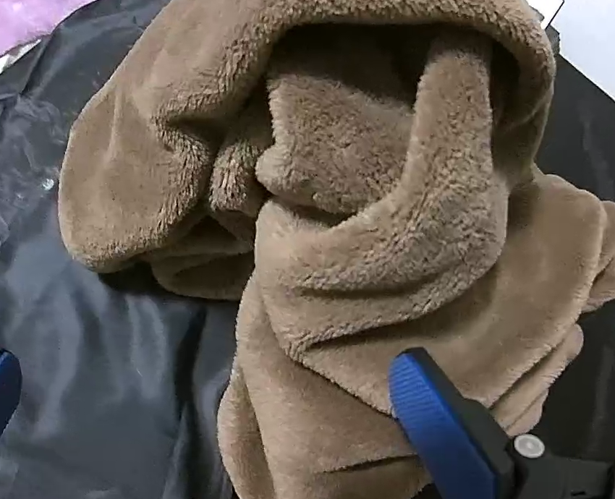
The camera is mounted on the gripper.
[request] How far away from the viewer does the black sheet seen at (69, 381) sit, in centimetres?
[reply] ~17.7 centimetres
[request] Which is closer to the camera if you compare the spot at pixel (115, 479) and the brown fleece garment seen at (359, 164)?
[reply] the brown fleece garment seen at (359, 164)
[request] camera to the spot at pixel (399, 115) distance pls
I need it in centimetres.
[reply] ~11.8 centimetres
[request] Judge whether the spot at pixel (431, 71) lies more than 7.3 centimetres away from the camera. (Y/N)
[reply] Y
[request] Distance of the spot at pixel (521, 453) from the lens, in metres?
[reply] ~0.075 metres
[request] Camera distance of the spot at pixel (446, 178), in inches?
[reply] ~4.3 inches
